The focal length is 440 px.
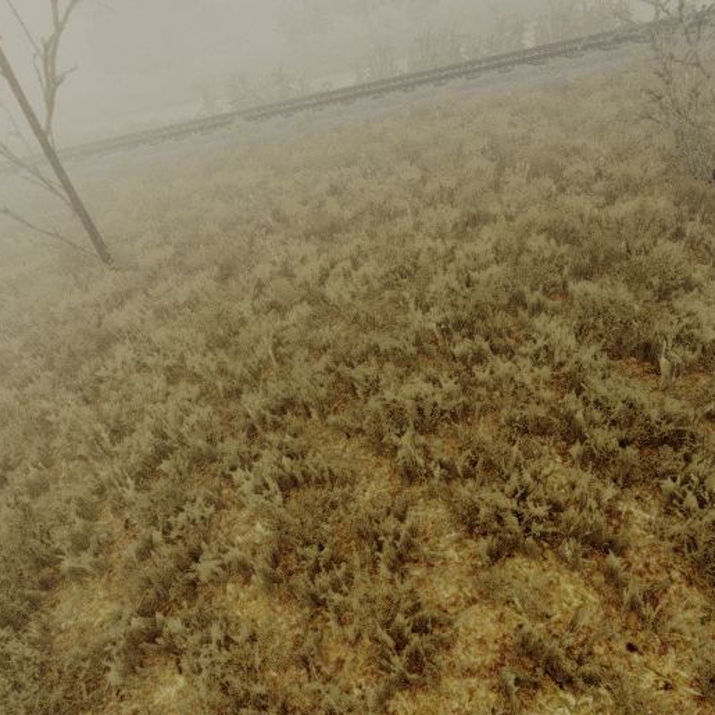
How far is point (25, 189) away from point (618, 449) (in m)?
18.4

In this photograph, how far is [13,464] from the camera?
193 inches

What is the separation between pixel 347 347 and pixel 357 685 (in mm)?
3088

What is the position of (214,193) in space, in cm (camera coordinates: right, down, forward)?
(-341, -392, 1040)

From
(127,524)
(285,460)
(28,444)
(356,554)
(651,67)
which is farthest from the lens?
(651,67)

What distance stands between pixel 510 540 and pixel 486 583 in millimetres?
362

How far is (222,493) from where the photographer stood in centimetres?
423

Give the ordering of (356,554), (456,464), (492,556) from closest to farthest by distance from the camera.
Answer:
(356,554) < (492,556) < (456,464)

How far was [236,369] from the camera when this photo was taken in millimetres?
5150

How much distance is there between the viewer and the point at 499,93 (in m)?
12.4

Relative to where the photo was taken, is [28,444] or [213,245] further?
[213,245]

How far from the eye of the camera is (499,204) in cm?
719

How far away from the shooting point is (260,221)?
8.67 metres

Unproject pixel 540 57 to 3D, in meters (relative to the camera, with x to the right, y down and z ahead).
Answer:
(5.62, -9.23, 13.47)

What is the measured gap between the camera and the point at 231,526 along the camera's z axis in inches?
155

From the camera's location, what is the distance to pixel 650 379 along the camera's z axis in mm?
4124

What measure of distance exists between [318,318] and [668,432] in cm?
414

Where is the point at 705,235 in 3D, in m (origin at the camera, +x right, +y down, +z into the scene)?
(4.39, -1.55, 5.64)

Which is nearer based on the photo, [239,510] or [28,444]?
[239,510]

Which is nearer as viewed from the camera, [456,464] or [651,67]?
[456,464]

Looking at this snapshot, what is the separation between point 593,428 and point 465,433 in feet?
3.50

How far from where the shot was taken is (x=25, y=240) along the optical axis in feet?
33.1
